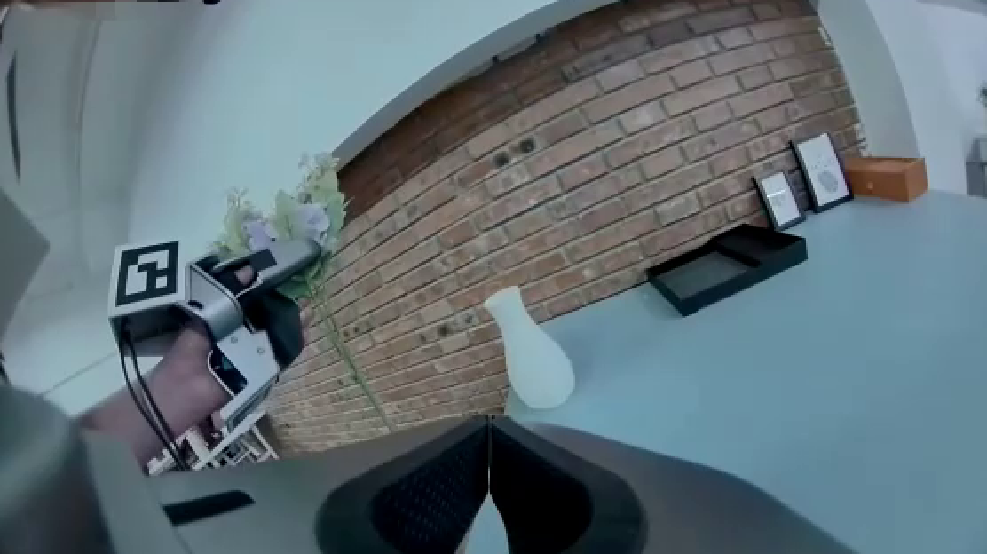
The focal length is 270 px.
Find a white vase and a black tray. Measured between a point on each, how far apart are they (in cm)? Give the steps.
White vase: pixel (531, 350), depth ≈ 40.4 cm
Black tray: pixel (730, 269), depth ≈ 48.3 cm
Offset in the image plane ≈ 48.7 cm
Depth offset = 48.3 − 40.4 = 7.9 cm
Distance = √(offset in the image plane² + depth offset²) = √(48.7² + 7.9²) = 49.3 cm
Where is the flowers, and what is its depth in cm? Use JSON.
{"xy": [295, 219], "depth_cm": 23.1}
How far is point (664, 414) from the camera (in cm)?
29.4
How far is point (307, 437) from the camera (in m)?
1.295
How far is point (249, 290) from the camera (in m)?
0.171
